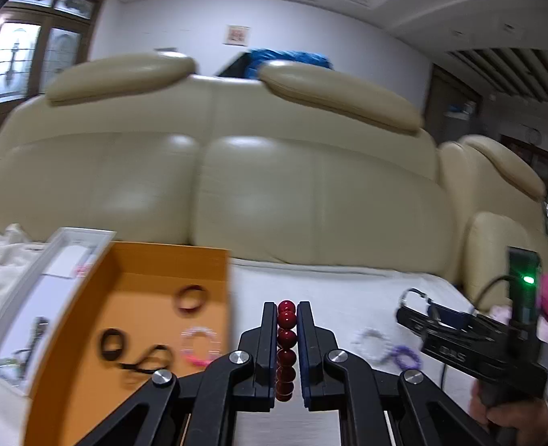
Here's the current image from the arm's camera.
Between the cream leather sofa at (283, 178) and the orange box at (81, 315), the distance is 0.421 m.
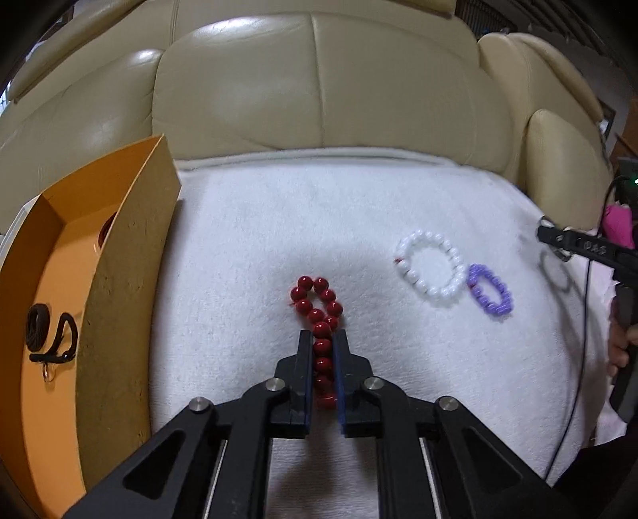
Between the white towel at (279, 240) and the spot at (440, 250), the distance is 0.131 m.
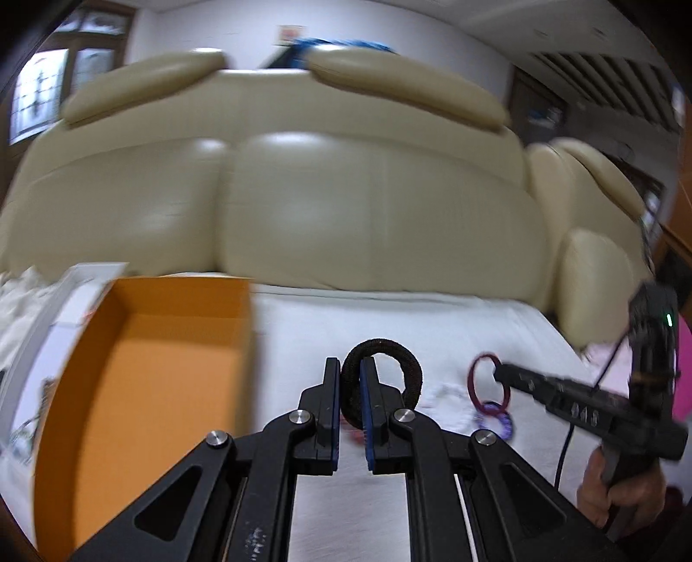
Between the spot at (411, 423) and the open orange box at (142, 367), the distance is 0.290 m.
